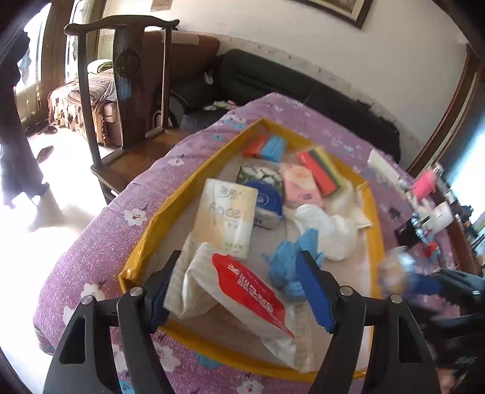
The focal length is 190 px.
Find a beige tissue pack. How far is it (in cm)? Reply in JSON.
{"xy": [227, 212], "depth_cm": 15.7}
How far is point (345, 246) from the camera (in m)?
0.189
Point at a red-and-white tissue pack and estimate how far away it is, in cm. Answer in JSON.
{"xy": [249, 291], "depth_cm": 9.2}
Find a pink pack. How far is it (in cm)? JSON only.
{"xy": [300, 185], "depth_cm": 23.2}
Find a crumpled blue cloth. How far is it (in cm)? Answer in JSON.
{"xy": [287, 260], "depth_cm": 12.8}
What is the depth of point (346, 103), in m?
1.223
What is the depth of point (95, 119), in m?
1.005
